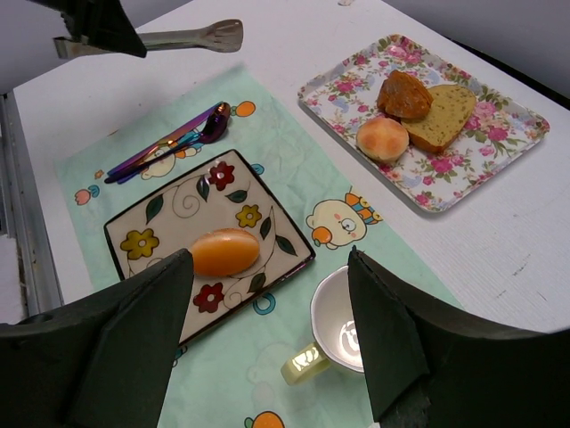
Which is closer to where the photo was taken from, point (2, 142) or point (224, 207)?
Point (224, 207).
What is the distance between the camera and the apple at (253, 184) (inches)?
Apple not visible.
